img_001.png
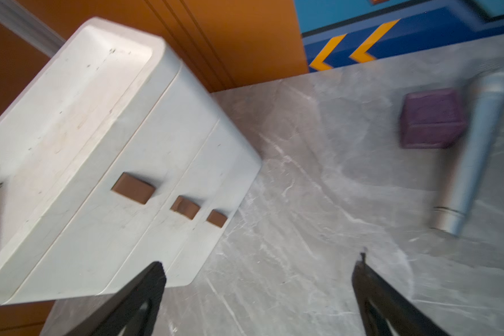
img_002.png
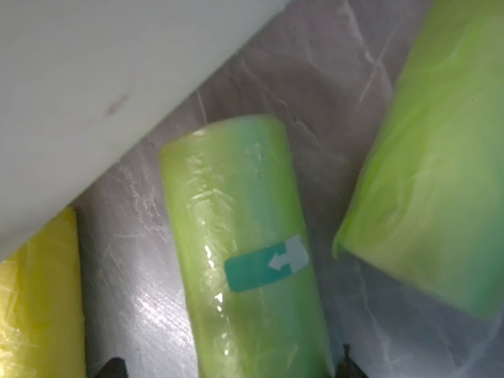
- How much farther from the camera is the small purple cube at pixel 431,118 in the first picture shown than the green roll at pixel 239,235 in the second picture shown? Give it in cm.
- 15.8 centimeters
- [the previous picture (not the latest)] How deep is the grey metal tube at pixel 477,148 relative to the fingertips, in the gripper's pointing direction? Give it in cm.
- About 15.5 centimeters
